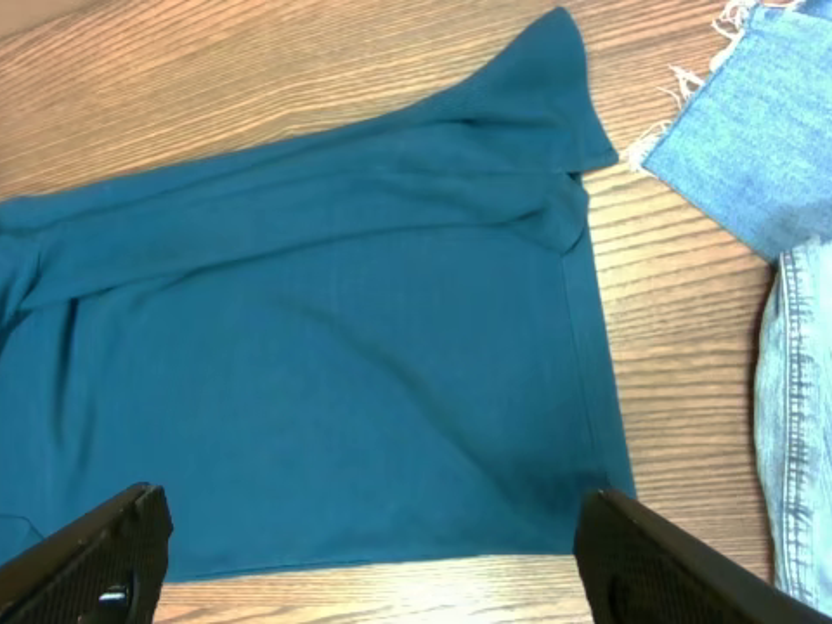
The depth of the plain mid-blue garment at pixel column 274, row 328 is 0.447 meters.
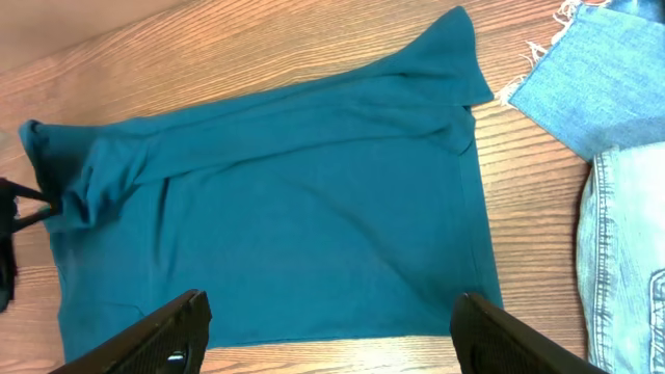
The depth of the fabric at pixel column 589, row 95 is 0.343 meters.
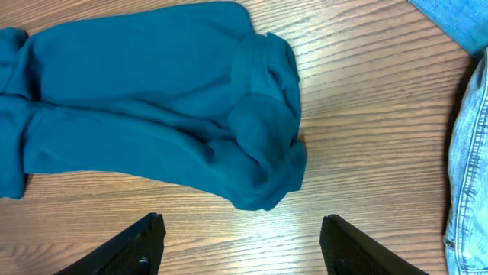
The depth of the fabric at pixel column 151, row 95 is 0.351 meters.
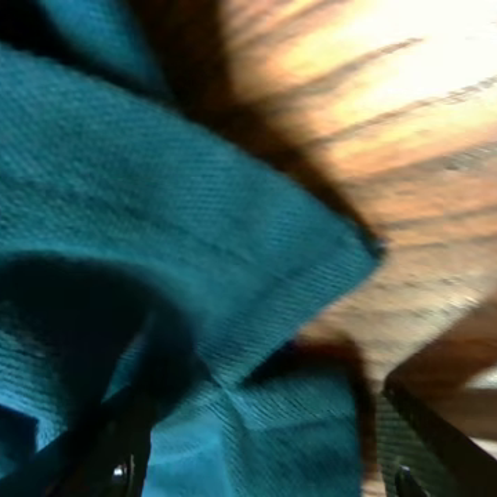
The depth of the fabric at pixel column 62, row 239 is 0.072 meters.
